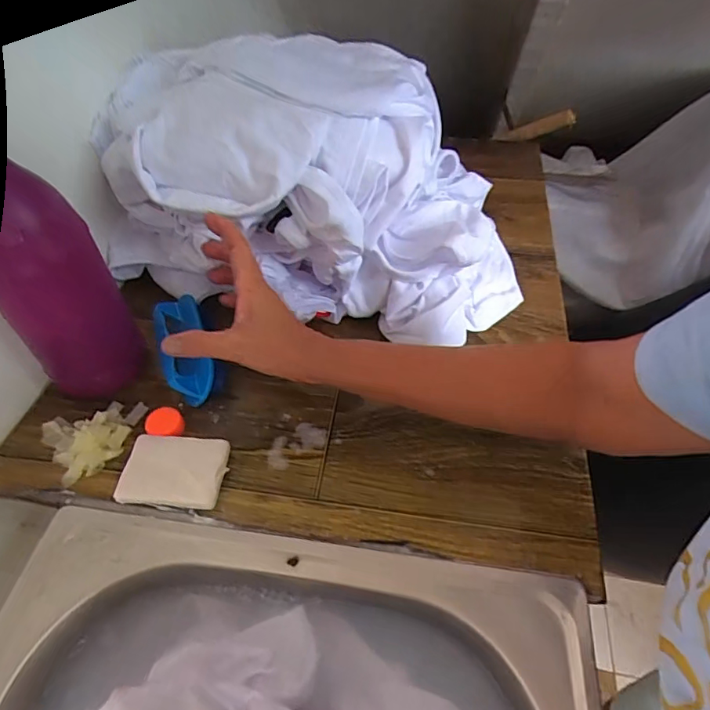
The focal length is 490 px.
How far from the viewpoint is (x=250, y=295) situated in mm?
397

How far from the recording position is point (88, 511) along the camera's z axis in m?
0.385

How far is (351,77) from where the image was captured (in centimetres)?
45.8

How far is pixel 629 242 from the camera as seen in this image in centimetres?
100.3

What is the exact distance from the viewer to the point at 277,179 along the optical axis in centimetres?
40.4

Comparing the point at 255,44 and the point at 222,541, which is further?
the point at 255,44

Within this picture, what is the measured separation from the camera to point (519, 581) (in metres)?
0.352

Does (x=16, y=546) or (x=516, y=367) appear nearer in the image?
(x=516, y=367)

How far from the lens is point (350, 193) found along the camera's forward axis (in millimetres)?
416

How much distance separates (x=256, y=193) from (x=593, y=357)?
0.985 feet

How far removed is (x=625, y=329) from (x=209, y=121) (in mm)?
894

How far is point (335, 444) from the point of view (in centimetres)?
42.8

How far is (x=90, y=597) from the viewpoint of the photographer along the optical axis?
0.355 m

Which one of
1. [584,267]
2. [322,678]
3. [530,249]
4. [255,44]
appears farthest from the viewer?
[584,267]

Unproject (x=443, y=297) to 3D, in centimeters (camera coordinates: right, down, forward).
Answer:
(8.6, -5.6, 47.6)

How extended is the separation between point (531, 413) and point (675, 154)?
0.957 m

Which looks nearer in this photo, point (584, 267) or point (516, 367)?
point (516, 367)

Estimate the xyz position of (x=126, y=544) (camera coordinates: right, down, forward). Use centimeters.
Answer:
(-17.4, 14.4, 37.2)

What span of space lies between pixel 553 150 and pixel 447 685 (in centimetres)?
119.0

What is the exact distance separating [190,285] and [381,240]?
0.216 metres

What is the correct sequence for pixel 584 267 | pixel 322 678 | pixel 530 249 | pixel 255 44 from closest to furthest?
pixel 322 678 < pixel 255 44 < pixel 530 249 < pixel 584 267

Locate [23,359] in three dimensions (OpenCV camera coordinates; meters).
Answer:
(-0.309, 0.004, 0.455)

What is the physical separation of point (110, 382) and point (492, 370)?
1.123 ft
